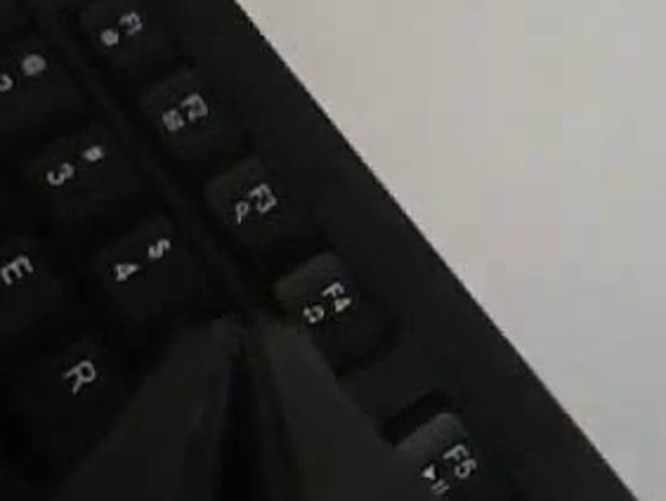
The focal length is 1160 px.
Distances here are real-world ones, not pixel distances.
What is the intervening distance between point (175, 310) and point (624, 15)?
0.334 ft

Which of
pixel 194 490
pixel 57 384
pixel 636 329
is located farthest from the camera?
pixel 636 329

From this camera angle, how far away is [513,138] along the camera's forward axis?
206 mm

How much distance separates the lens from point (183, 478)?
85 mm

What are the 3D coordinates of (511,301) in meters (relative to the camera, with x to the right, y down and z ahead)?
(0.029, 0.008, 0.196)

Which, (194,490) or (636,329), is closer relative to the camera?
(194,490)

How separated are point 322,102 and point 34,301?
0.208ft

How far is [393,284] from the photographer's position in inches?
7.06

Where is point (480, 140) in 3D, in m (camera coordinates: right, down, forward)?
(0.026, -0.019, 0.205)

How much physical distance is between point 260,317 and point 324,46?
0.06 metres

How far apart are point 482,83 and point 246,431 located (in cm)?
12.2

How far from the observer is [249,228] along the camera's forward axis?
0.584ft

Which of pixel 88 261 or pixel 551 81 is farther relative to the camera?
pixel 551 81

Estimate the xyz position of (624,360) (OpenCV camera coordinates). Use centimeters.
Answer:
(4.6, 1.7, 19.4)

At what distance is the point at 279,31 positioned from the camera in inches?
8.18

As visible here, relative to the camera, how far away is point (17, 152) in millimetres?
180

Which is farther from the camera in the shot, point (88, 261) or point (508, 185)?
point (508, 185)

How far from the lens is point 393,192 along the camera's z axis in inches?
7.87

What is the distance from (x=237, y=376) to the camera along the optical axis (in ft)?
0.34

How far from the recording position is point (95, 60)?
0.19m

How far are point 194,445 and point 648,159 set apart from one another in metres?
0.14

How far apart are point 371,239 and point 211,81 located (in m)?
0.04

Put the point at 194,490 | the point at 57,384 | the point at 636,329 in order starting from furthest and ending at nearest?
the point at 636,329, the point at 57,384, the point at 194,490
